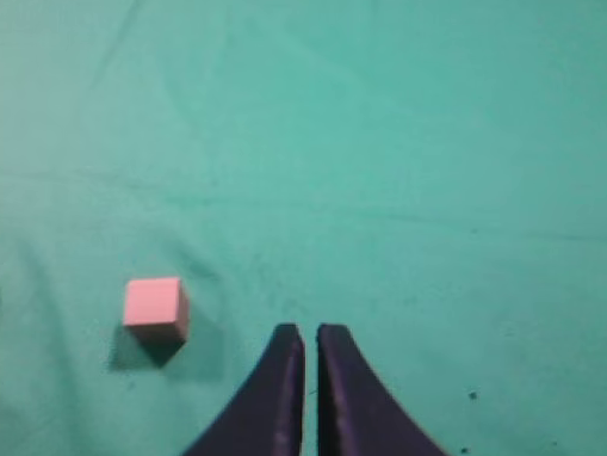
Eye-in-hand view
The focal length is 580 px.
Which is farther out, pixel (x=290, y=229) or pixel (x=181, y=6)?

Pixel (x=181, y=6).

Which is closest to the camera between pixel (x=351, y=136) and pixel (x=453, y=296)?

Pixel (x=453, y=296).

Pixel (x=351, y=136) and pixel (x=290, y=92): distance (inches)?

2.3 inches.

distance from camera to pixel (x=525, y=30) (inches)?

17.2 inches.

